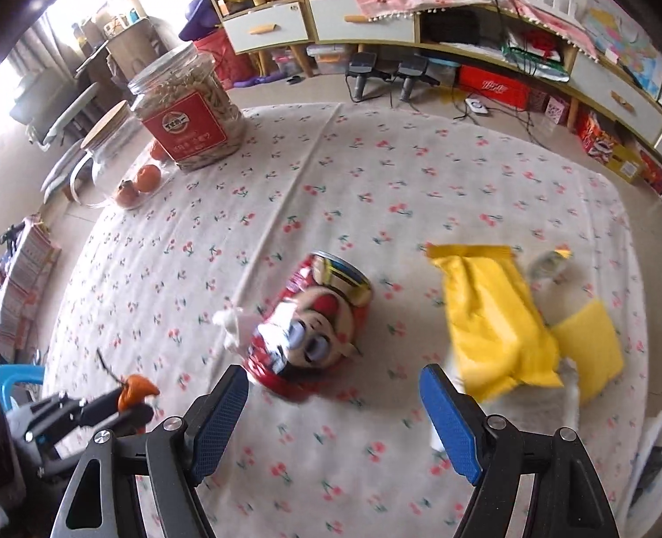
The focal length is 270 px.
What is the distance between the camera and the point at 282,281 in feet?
0.69

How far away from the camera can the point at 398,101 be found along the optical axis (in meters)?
0.81

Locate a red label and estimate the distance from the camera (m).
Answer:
(187, 115), 0.228 m

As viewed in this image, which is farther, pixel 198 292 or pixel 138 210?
pixel 138 210

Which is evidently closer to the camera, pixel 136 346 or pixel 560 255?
pixel 560 255

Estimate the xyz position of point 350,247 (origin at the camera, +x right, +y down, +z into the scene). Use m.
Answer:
(0.016, -0.017, 0.215)

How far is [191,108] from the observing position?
222 millimetres

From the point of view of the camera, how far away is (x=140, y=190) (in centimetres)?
29.6

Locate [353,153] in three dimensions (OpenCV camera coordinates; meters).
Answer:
(0.022, -0.117, 0.257)

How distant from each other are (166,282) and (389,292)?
20.8 centimetres

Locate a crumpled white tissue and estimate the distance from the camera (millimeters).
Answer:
(236, 322), 171 millimeters

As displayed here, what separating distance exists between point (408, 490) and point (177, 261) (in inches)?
10.96

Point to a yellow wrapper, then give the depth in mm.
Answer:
(492,322), 129 mm

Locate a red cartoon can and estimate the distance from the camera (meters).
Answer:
(315, 335), 0.144 meters

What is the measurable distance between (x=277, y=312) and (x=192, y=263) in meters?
0.13

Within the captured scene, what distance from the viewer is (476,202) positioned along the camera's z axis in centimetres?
21.2

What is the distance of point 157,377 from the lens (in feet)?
0.63

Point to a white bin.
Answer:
(656,464)

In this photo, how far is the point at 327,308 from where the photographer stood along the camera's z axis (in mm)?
148

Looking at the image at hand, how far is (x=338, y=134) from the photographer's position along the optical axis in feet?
0.89

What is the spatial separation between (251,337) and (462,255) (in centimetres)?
16.0

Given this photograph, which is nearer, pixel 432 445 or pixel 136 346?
pixel 432 445

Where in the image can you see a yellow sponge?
[589, 349]
